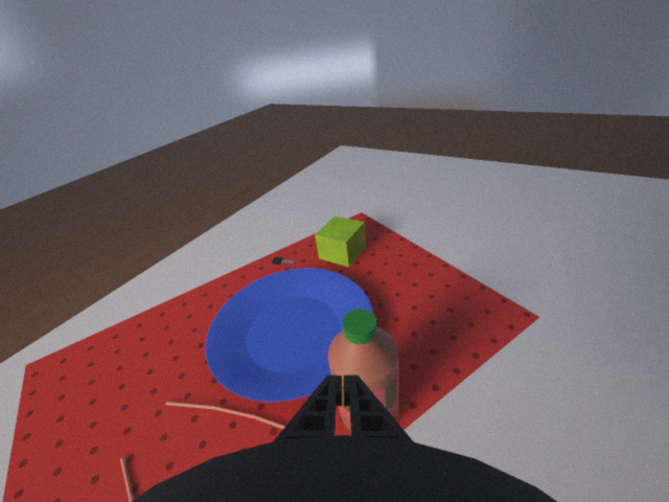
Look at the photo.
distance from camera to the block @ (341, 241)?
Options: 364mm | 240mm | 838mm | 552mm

552mm

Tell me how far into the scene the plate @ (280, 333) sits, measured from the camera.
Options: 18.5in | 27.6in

18.5in

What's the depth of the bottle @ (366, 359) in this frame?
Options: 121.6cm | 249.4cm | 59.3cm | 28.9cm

28.9cm

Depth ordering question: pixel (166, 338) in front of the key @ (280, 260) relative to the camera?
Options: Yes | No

Yes

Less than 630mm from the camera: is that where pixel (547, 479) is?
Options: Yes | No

Yes

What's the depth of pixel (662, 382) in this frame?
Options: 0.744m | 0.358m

0.358m

